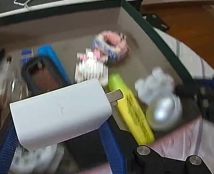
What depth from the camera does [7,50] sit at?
254 millimetres

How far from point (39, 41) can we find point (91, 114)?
0.747 ft

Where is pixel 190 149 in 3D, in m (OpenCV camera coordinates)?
(0.118, 0.085, 0.225)

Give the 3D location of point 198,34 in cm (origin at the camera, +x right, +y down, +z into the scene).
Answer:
(98.9, -49.4, 172.2)

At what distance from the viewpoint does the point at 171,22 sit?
172.4 cm

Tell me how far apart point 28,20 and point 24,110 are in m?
0.216

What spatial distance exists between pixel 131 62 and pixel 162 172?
9.07 inches

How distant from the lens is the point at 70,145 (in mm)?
187

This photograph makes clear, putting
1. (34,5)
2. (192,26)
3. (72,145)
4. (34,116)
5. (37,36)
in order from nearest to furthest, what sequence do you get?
(34,116)
(72,145)
(37,36)
(34,5)
(192,26)

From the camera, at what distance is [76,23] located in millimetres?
294

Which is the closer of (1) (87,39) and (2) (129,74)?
(2) (129,74)

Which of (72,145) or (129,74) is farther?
(129,74)

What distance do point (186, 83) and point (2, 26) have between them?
275 mm

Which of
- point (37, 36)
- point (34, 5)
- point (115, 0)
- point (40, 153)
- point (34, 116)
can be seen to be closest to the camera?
point (34, 116)

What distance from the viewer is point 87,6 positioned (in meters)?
0.283

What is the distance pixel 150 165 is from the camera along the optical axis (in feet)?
0.248

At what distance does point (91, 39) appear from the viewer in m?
0.304

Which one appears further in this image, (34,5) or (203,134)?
(34,5)

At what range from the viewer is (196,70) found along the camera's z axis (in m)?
0.310

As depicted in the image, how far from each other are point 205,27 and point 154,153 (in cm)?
222.1

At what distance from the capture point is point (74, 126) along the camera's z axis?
0.088 m

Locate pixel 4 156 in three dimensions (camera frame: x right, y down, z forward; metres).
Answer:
(-0.047, 0.035, 0.075)

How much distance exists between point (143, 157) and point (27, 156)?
0.387 ft
